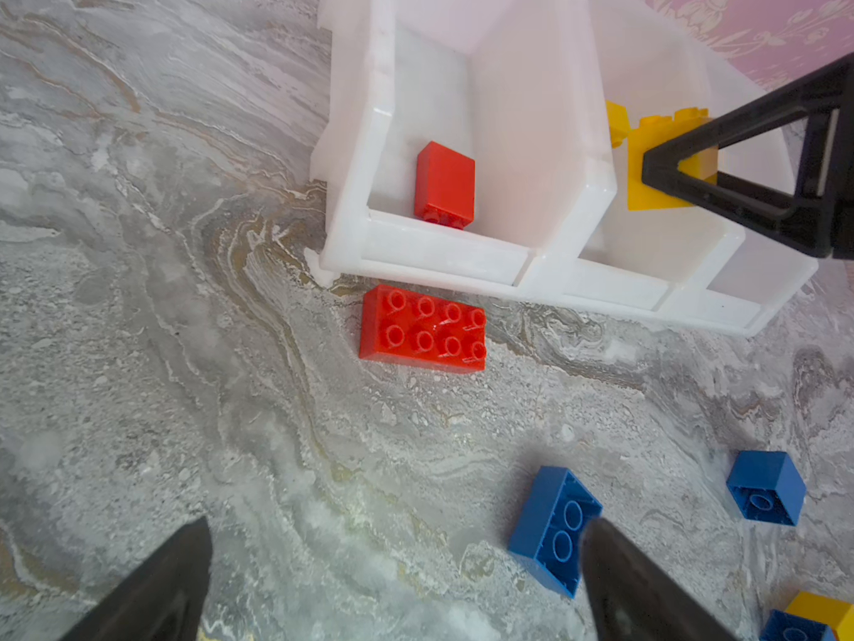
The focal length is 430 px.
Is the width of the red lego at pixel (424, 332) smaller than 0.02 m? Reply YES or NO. NO
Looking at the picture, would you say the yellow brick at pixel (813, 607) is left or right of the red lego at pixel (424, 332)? right
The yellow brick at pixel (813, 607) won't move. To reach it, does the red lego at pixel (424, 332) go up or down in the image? down
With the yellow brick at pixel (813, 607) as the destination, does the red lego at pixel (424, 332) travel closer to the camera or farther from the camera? farther
